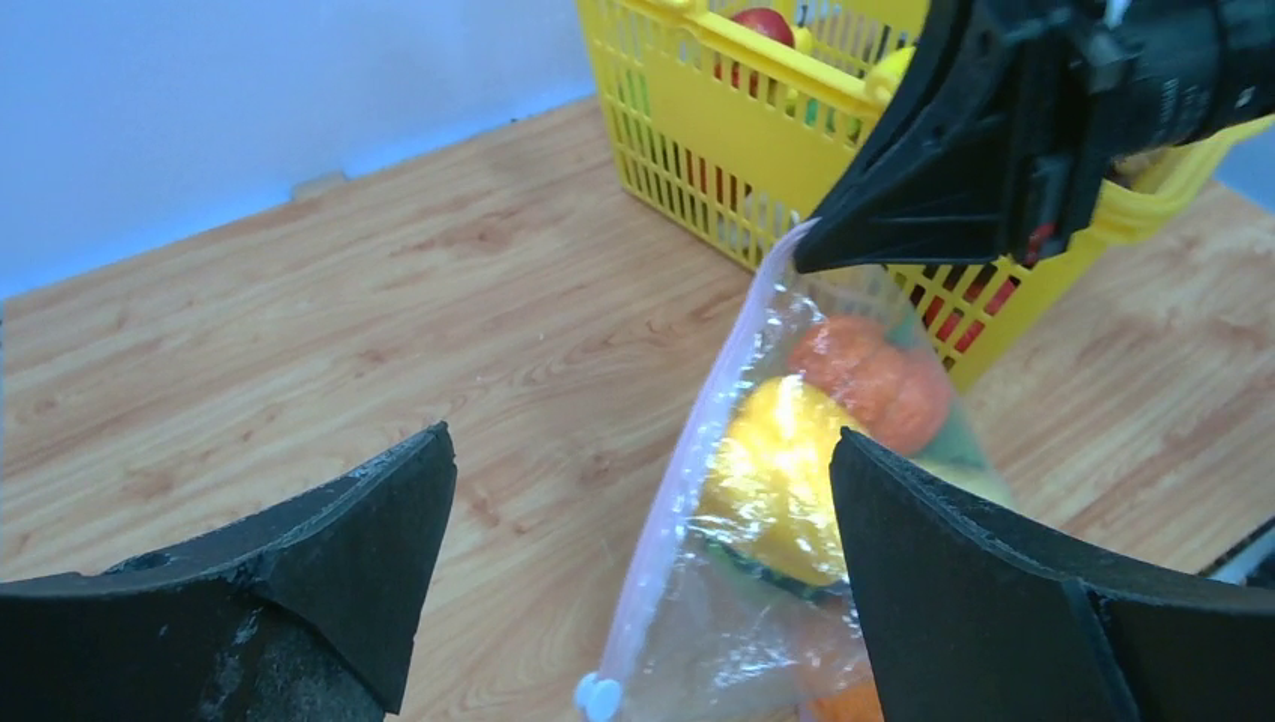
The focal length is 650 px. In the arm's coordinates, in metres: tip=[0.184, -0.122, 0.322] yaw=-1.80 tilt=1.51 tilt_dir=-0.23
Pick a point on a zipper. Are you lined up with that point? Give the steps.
Zipper: at (677, 497)
Where the gripper would land if lowered straight down: (665, 688)
Error right in the image ≈ 0.008 m
Error up in the image ≈ 0.030 m
Image right, in the arm's axes = (cos(yaw), sin(yaw)) = (cos(-1.80), sin(-1.80)) = (-0.227, -0.974)
Image up, in the arm's axes = (-sin(yaw), cos(yaw)) = (0.974, -0.227)
Move = error right × image right + error up × image up = 0.008 × (-0.227, -0.974) + 0.030 × (0.974, -0.227) = (0.027, -0.015) m
Goal = tip + move = (0.184, -0.122) + (0.027, -0.015) = (0.211, -0.137) m
Distance to move = √(0.027² + (-0.015)²) = 0.031 m
Lined up (within 0.02 m)? 0.031 ≥ 0.02, so no
